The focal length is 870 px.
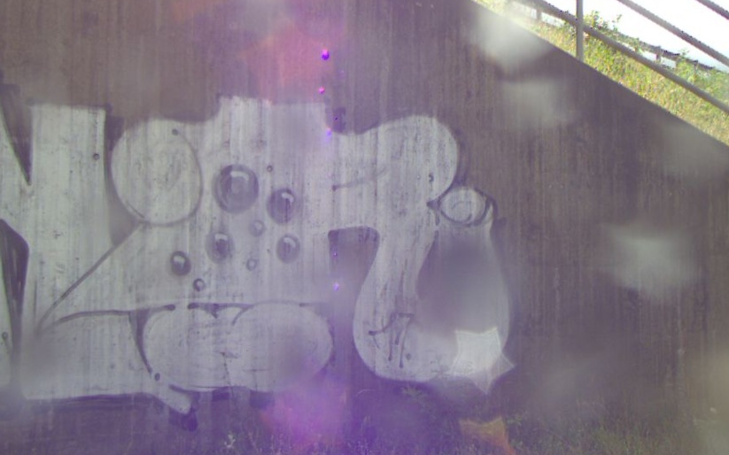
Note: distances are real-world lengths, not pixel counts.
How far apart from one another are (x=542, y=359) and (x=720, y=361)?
171 centimetres

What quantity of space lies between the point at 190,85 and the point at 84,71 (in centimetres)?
70

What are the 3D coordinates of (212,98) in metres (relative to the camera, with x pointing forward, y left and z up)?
(5.79, 1.02, 0.83)

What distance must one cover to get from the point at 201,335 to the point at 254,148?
4.16 feet

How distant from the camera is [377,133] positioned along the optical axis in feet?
20.7

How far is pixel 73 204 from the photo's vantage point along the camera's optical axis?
5.32 metres

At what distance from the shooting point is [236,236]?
587 centimetres

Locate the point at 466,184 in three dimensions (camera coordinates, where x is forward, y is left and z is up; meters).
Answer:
(6.61, -0.76, 0.31)

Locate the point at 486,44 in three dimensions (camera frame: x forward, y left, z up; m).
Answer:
(6.72, -0.94, 1.36)

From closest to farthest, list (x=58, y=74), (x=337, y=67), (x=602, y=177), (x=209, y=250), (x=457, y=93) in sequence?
(x=58, y=74) < (x=209, y=250) < (x=337, y=67) < (x=457, y=93) < (x=602, y=177)

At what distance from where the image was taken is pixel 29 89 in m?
5.23

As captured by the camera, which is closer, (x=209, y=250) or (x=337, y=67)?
(x=209, y=250)

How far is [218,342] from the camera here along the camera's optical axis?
18.9 feet

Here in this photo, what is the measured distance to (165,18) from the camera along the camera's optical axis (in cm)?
566

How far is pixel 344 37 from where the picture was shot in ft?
20.4

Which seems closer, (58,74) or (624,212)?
(58,74)

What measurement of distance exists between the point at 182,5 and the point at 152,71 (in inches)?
18.4

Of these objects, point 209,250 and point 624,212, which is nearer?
point 209,250

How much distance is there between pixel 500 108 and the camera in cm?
677

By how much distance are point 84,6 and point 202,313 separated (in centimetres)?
203

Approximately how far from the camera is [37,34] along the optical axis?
523 cm

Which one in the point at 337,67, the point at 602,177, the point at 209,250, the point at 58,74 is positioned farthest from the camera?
the point at 602,177

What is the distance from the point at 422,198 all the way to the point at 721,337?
9.66 feet
